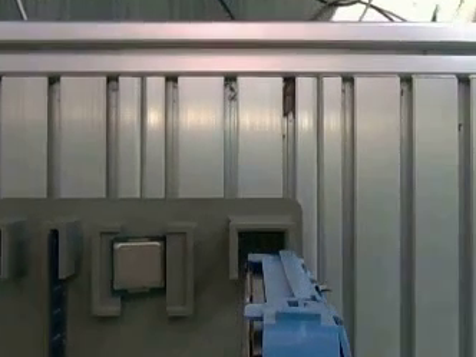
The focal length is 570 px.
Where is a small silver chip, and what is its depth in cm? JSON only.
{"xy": [138, 257], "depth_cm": 36.4}
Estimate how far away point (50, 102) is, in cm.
38.9
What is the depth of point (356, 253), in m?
0.386
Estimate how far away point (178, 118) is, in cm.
38.8
